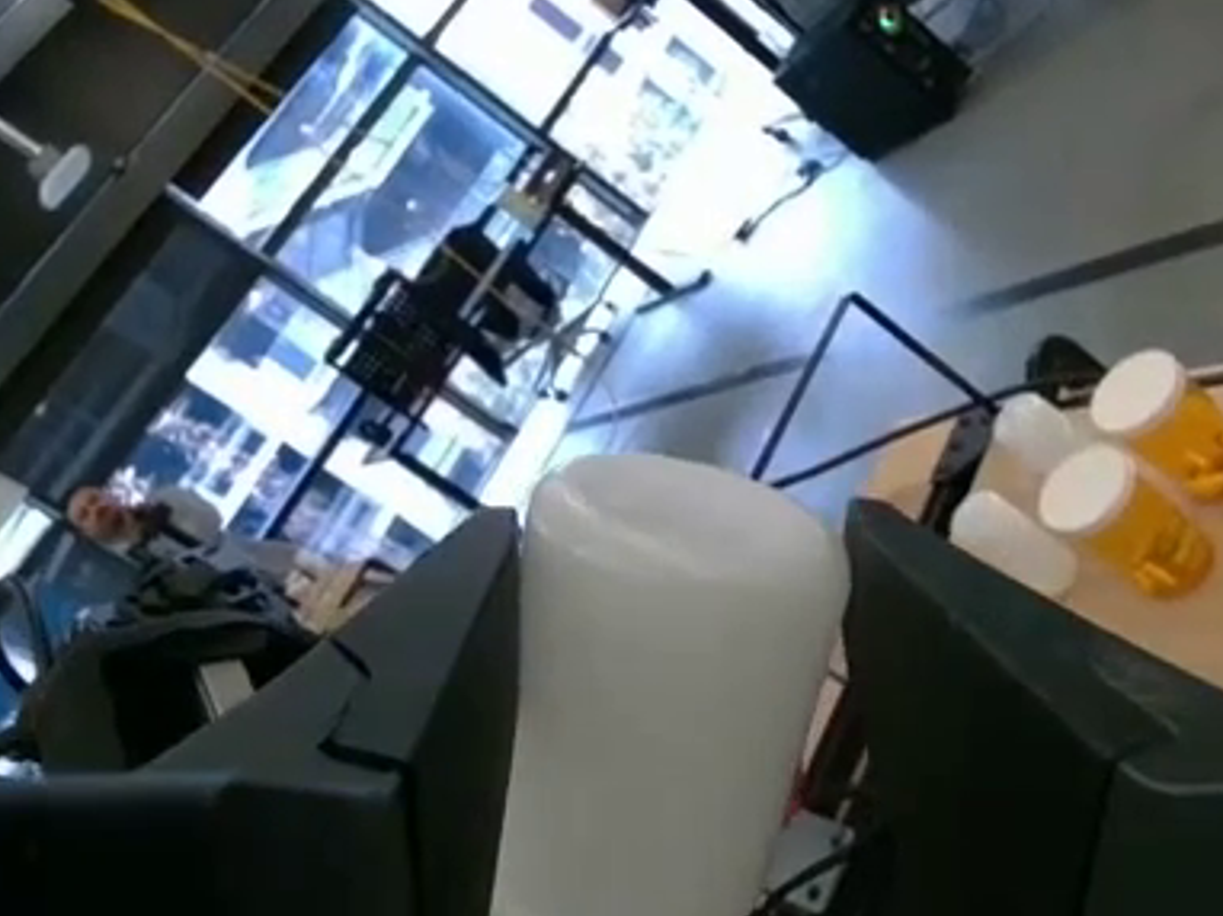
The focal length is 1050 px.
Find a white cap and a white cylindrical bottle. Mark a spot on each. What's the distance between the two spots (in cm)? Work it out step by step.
White cap: pixel (1141, 389), depth ≈ 46.7 cm
White cylindrical bottle: pixel (686, 571), depth ≈ 9.3 cm
Gap in the image plane ≈ 23.5 cm
Depth gap = 46.7 − 9.3 = 37.4 cm
Total distance = √(gap in the image plane² + depth gap²) = √(23.5² + 37.4²) = 44.2 cm
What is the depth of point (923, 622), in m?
0.083
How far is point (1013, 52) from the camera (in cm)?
333.6
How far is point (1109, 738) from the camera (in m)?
0.061
